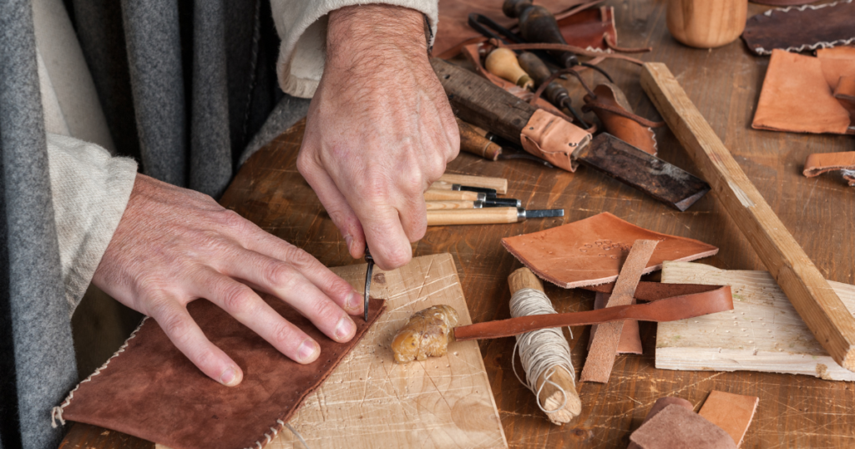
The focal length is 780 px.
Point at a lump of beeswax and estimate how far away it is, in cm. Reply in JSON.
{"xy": [425, 335], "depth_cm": 53.1}
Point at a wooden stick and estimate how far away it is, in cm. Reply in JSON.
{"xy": [559, 375], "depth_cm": 51.1}
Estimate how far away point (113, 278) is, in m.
0.56
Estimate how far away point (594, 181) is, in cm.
71.8
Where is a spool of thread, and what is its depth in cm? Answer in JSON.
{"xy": [543, 351], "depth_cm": 52.5}
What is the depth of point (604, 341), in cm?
54.6
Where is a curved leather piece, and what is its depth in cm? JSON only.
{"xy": [605, 314], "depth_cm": 54.1}
